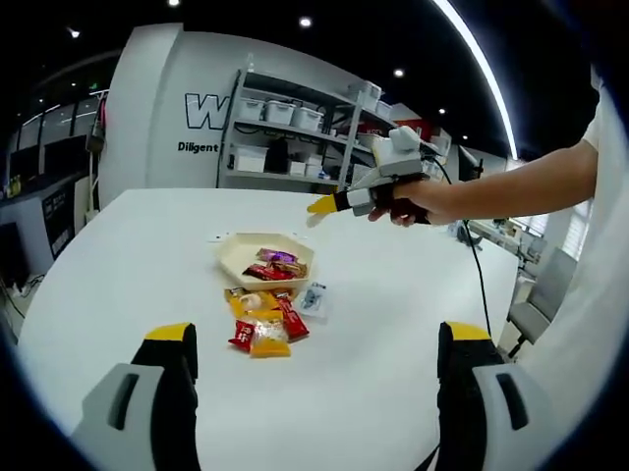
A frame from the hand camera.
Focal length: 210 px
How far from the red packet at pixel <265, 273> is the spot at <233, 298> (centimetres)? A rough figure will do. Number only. 9
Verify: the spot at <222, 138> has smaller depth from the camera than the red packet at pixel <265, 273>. No.
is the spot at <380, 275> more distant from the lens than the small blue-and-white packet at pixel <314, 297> Yes.
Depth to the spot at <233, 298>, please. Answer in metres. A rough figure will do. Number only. 0.31
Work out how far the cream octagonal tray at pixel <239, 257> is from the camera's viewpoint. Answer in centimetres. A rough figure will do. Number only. 43
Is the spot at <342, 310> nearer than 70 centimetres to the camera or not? Yes.
